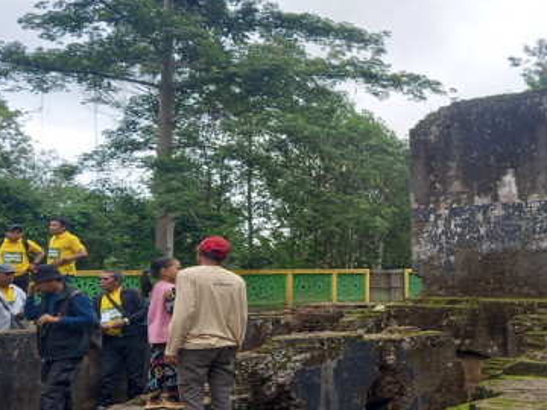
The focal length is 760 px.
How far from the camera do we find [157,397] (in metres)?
5.68

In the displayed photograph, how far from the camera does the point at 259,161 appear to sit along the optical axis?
60.1 ft

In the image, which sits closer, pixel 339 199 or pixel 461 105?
pixel 461 105

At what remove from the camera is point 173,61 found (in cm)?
1916

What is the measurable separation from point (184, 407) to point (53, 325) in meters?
1.95

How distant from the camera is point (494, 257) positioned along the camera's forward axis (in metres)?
8.99

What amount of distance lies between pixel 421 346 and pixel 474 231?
2612 millimetres

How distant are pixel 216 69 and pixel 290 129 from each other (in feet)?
7.60

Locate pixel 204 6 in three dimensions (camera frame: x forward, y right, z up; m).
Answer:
(19.74, -1.64, 4.91)

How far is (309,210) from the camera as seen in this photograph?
18.7 m

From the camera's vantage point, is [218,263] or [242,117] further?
[242,117]

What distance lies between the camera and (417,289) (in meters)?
20.9

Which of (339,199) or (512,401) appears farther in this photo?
(339,199)

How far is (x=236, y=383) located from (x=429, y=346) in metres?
2.07

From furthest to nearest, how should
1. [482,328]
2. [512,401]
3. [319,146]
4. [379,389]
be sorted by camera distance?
[319,146], [482,328], [379,389], [512,401]

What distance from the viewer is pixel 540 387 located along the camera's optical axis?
451 cm

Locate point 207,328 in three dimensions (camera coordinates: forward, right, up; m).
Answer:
(4.96, -0.41, -0.79)

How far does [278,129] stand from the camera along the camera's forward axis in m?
17.8

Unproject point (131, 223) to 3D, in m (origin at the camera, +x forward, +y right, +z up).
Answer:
(17.50, -3.03, -0.43)

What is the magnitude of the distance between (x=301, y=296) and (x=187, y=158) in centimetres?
393

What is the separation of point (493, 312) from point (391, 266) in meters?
20.3

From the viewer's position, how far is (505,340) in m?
8.36

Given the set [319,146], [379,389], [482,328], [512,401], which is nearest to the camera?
[512,401]
